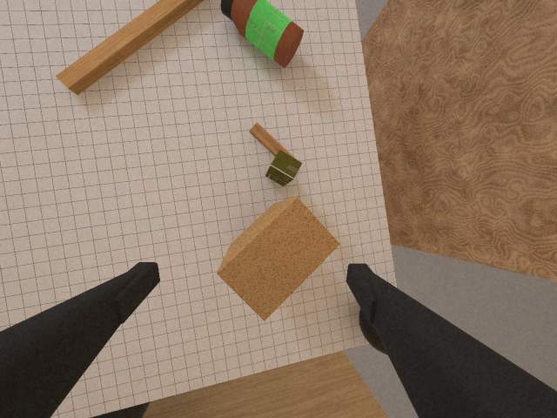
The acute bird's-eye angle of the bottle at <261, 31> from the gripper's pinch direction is 32°.
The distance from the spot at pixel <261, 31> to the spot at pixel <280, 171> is 6.7 inches.
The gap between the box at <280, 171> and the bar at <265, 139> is 0.2 inches.
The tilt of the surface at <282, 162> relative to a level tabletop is 0°.
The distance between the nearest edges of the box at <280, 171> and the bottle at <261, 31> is 4.7 inches.
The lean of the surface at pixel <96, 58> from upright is 90°.
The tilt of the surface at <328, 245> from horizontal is 0°.
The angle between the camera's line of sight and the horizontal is 81°.
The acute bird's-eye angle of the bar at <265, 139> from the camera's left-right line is 42°.
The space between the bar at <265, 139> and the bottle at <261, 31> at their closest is 3.0 inches.
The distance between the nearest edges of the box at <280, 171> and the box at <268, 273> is 1.0 inches.
